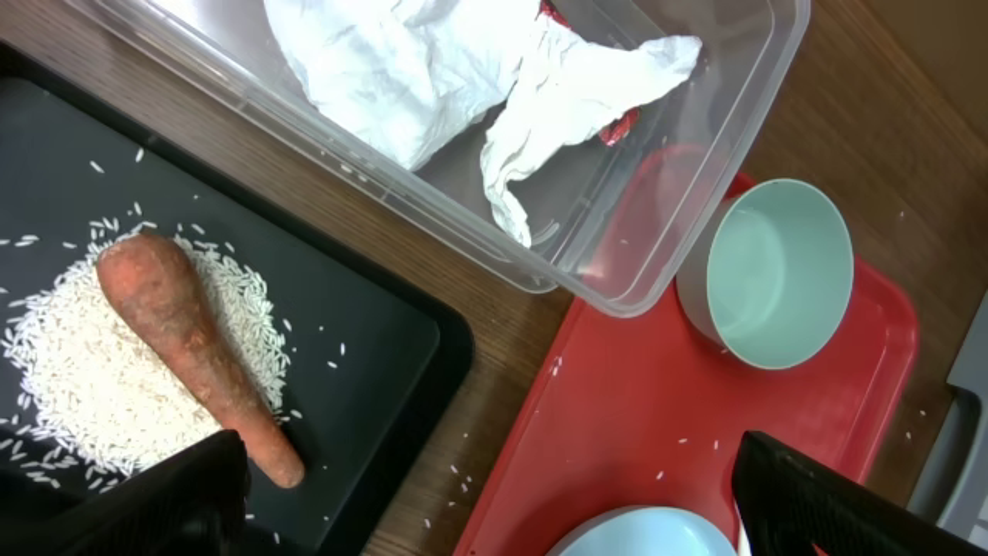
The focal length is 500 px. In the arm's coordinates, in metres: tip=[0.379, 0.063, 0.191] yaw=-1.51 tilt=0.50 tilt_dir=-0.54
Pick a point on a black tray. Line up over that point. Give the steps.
Black tray: at (372, 402)
Spot straight below the gripper: (388, 322)
Offset right in the image ≈ -0.009 m
Offset up in the image ≈ -0.046 m
Image right, in the arm's axes = (cos(yaw), sin(yaw)) = (cos(-1.51), sin(-1.51)) = (0.061, -0.998)
Image up, in the arm's axes = (-sin(yaw), cos(yaw)) = (0.998, 0.061)
Move = offset right * image right + offset up * image up = -0.009 * (0.061, -0.998) + (-0.046) * (0.998, 0.061) = (-0.046, 0.006) m
New position = tip + move = (0.379, 0.063) + (-0.046, 0.006) = (0.333, 0.069) m
Distance to move = sqrt((-0.046)^2 + 0.006^2) = 0.046 m
Already lined up (within 0.02 m)? 0.046 >= 0.02, so no
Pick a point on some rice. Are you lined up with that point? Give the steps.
Rice: at (121, 414)
Spot straight below the gripper: (388, 322)
Offset right in the image ≈ -0.132 m
Offset up in the image ≈ -0.042 m
Image right, in the arm's axes = (cos(yaw), sin(yaw)) = (cos(-1.51), sin(-1.51)) = (0.061, -0.998)
Image up, in the arm's axes = (-sin(yaw), cos(yaw)) = (0.998, 0.061)
Move = offset right * image right + offset up * image up = -0.132 * (0.061, -0.998) + (-0.042) * (0.998, 0.061) = (-0.050, 0.129) m
New position = tip + move = (0.379, 0.063) + (-0.050, 0.129) = (0.329, 0.192) m
Distance to move = sqrt((-0.050)^2 + 0.129^2) = 0.138 m
Lined up (within 0.02 m)? 0.138 >= 0.02, so no
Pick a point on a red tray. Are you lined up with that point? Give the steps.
Red tray: at (639, 388)
Spot straight below the gripper: (388, 322)
Offset right in the image ≈ 0.168 m
Offset up in the image ≈ -0.050 m
Image right, in the arm's axes = (cos(yaw), sin(yaw)) = (cos(-1.51), sin(-1.51)) = (0.061, -0.998)
Image up, in the arm's axes = (-sin(yaw), cos(yaw)) = (0.998, 0.061)
Move = offset right * image right + offset up * image up = 0.168 * (0.061, -0.998) + (-0.050) * (0.998, 0.061) = (-0.040, -0.171) m
New position = tip + move = (0.379, 0.063) + (-0.040, -0.171) = (0.339, -0.108) m
Distance to move = sqrt((-0.040)^2 + (-0.171)^2) = 0.176 m
Lined up (within 0.02 m)? 0.176 >= 0.02, so no
